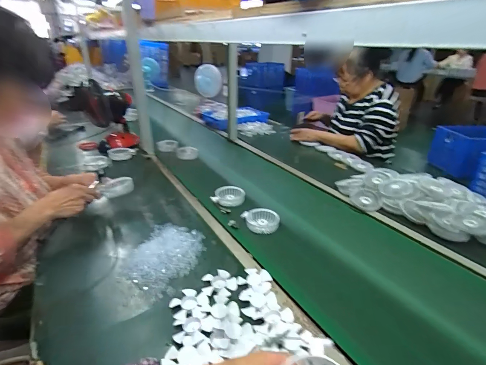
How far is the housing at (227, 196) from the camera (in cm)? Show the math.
Edges: (210, 196), (244, 200)
Actual span ≈ 11.2 cm
Span in pixels = √((244 - 210)² + (200 - 196)²) = 34 px
Focal length ≈ 290 px
Depth = focal length · actual span / span in pixels = 290 · 11.2 / 34 = 95.5 cm
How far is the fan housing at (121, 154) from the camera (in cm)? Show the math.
Edges: (107, 154), (135, 154)
Actual span ≈ 12.9 cm
Span in pixels = 135 - 107 = 28 px
Depth = focal length · actual span / span in pixels = 290 · 12.9 / 28 = 133.6 cm
